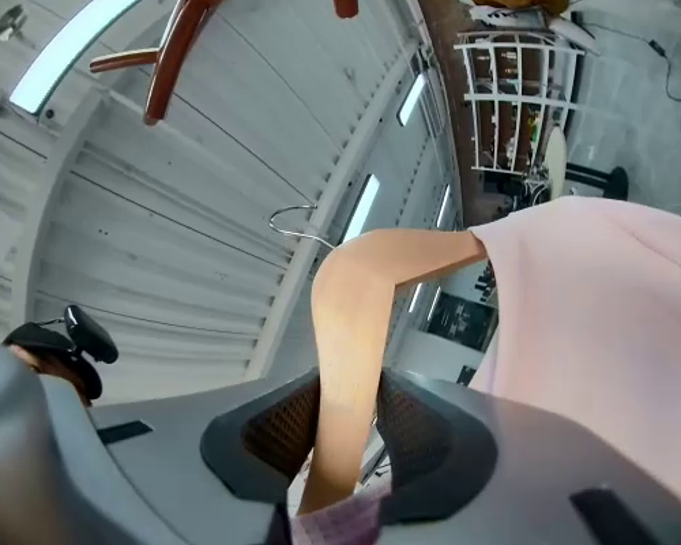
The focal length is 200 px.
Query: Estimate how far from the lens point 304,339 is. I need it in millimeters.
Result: ~2536 millimeters
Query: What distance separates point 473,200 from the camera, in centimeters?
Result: ~504.6 centimeters
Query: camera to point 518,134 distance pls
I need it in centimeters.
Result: ~267.3 centimeters
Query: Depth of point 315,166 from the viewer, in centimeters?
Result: ~194.7 centimeters
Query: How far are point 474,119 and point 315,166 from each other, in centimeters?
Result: ~362.1 centimeters
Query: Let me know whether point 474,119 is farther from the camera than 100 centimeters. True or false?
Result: True
